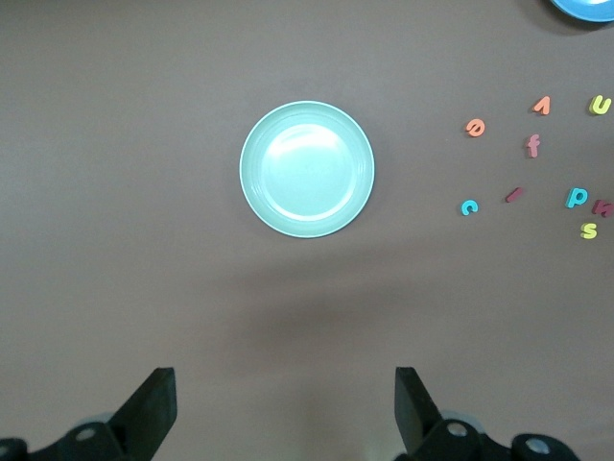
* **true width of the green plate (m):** 0.199
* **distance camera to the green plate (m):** 0.564
